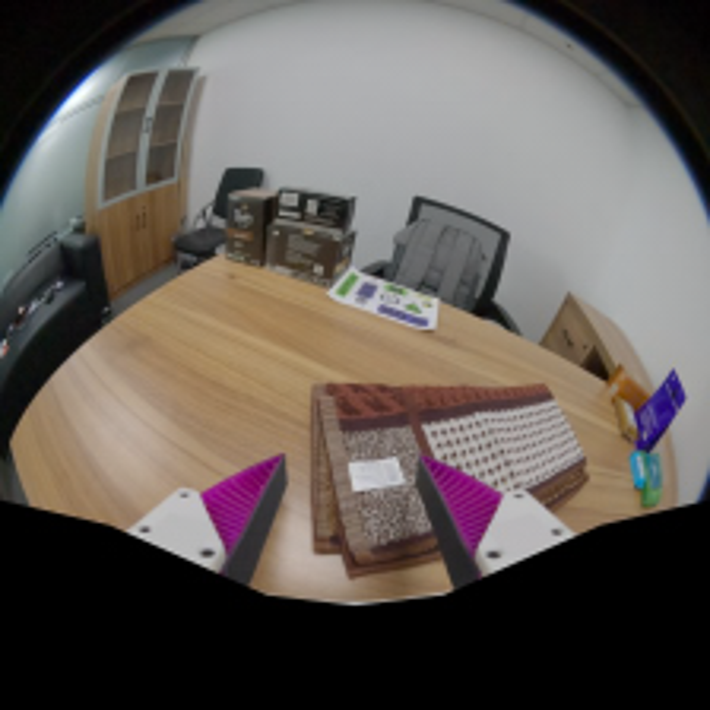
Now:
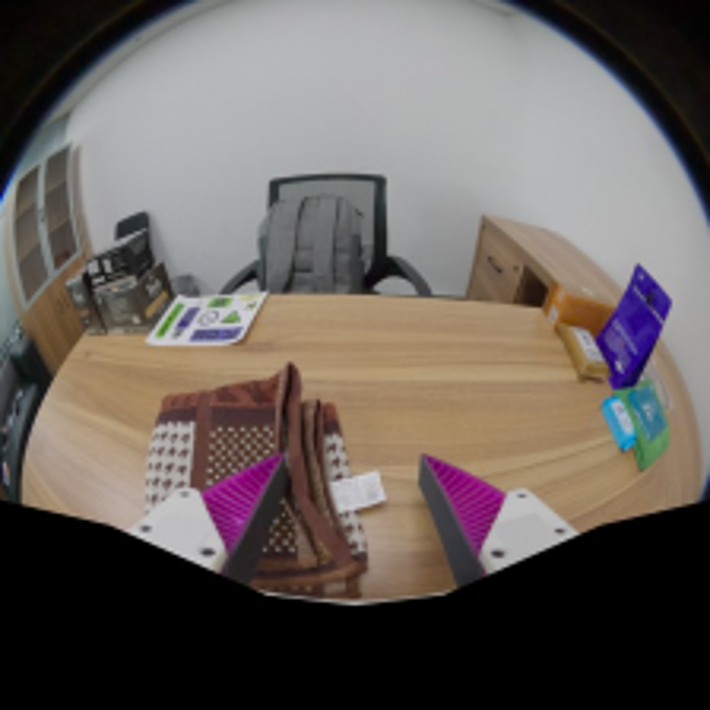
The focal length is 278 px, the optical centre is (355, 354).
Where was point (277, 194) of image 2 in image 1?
[417, 211]
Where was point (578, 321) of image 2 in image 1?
[628, 398]
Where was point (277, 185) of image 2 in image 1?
[420, 203]
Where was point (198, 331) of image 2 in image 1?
[383, 306]
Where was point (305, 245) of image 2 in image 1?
[438, 267]
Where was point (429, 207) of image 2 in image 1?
[523, 268]
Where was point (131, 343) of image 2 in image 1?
[301, 288]
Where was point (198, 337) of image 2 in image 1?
[385, 311]
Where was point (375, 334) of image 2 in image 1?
[519, 362]
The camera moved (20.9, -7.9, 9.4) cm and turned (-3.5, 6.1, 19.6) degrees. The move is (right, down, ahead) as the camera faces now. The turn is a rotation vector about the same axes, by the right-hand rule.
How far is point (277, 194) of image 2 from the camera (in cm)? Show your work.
Same point in image 1: (417, 211)
Lens distortion: too large to triangulate
Depth by eye ≈ 82.1 cm
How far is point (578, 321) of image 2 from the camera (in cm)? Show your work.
Same point in image 1: (628, 398)
Lens distortion: too large to triangulate
Depth by eye ≈ 37.0 cm
